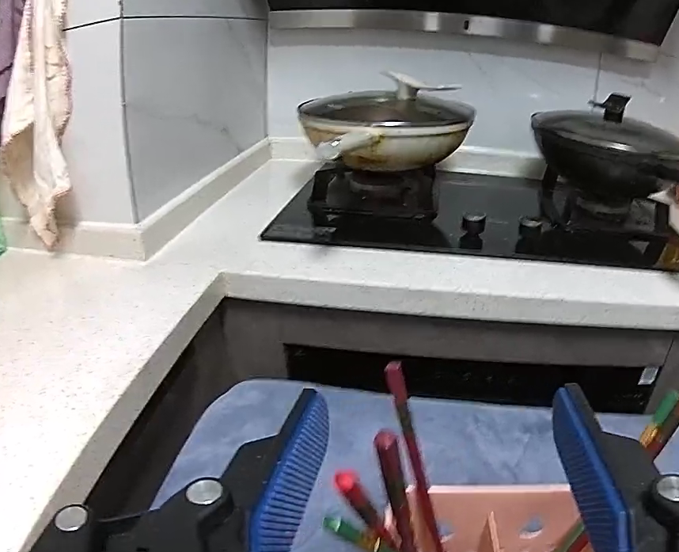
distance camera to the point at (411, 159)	77.6 centimetres
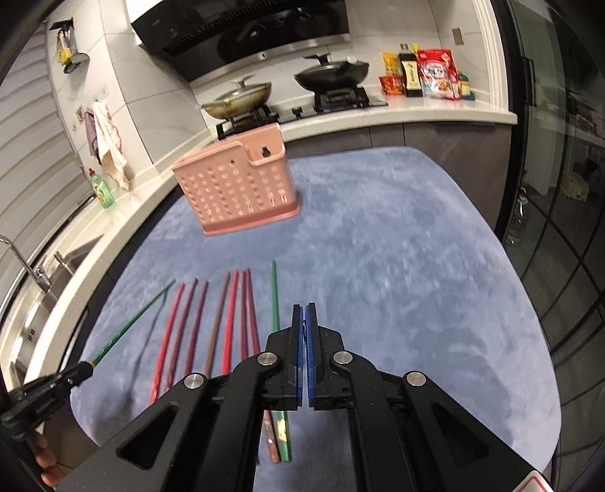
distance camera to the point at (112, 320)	30.6 centimetres
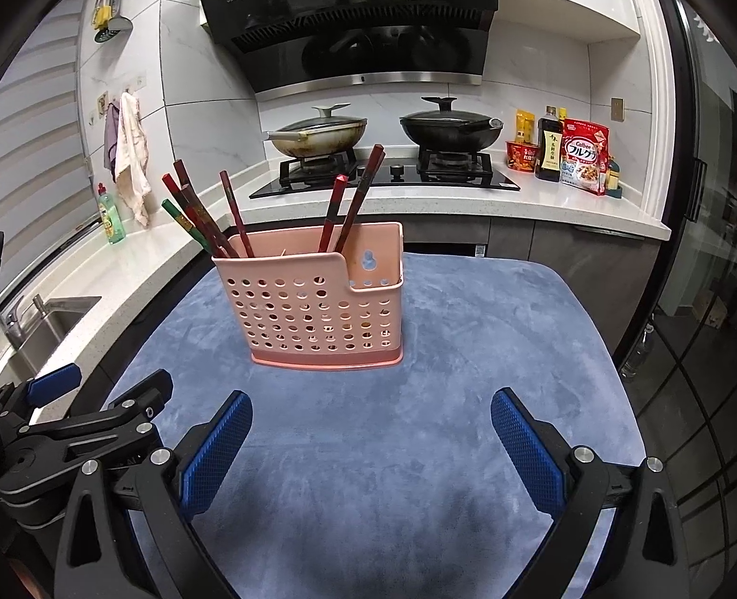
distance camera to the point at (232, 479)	21.7 centimetres
